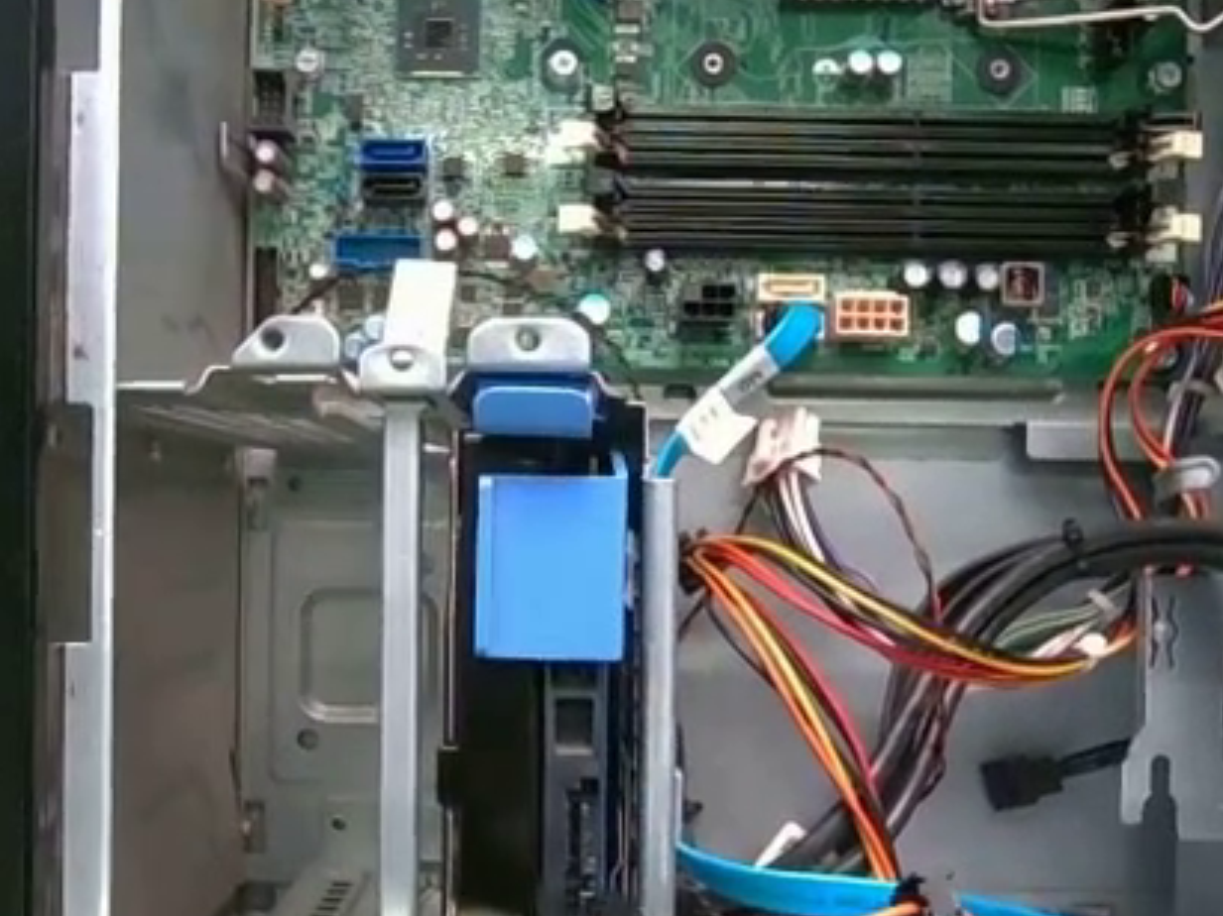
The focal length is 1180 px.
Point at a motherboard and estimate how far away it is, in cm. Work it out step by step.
Location: (653, 57)
Endpoints: (254, 86), (1185, 86)
Span in pixels = 1185 - 254 = 931 px
Actual span: about 24.1 cm
Distance from the camera = focal length * actual span / span in pixels = 1180 * 24.1 / 931 = 30.5 cm
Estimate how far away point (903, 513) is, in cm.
31.5
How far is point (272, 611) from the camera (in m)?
0.321
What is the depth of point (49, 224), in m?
0.153
